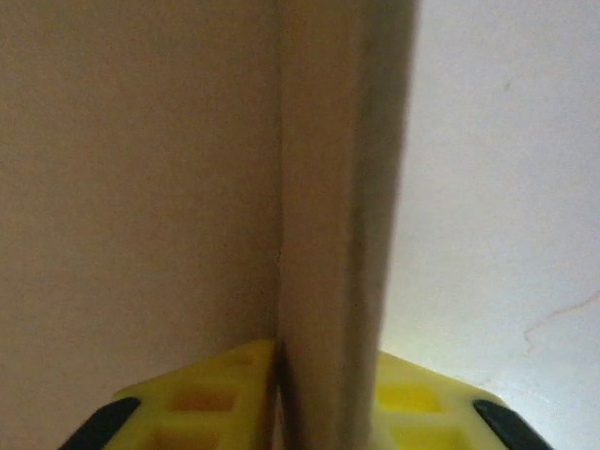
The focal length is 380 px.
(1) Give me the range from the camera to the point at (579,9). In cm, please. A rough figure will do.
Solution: 7 centimeters.
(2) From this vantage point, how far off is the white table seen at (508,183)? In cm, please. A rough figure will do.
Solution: 8 centimeters.
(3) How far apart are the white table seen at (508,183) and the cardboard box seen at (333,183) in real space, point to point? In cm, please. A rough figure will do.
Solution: 5 centimeters.
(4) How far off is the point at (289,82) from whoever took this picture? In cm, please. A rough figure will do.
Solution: 7 centimeters.
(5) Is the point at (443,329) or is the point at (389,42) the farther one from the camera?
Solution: The point at (443,329).
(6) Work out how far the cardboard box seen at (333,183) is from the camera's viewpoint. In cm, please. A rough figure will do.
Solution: 6 centimeters.
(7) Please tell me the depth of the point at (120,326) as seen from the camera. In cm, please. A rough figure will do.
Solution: 10 centimeters.
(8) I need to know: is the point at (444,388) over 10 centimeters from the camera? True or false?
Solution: False.
